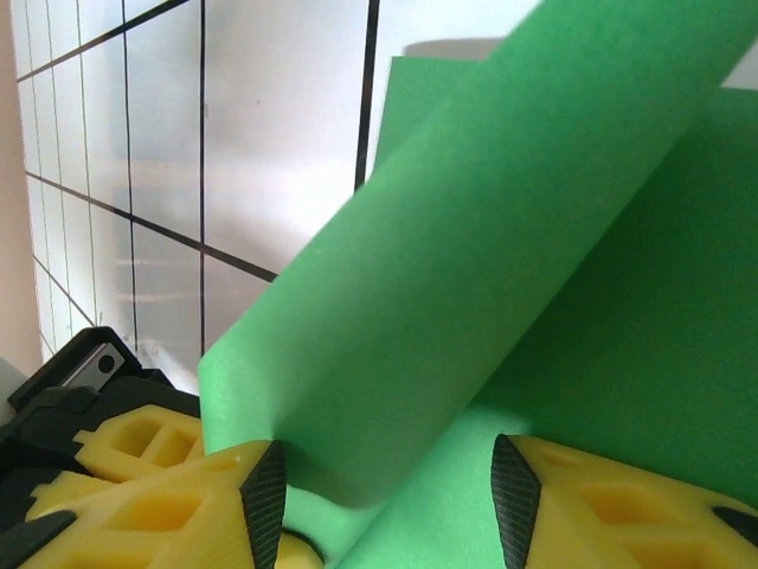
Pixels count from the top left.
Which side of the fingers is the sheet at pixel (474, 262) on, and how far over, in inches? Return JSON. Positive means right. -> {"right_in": 0.5}
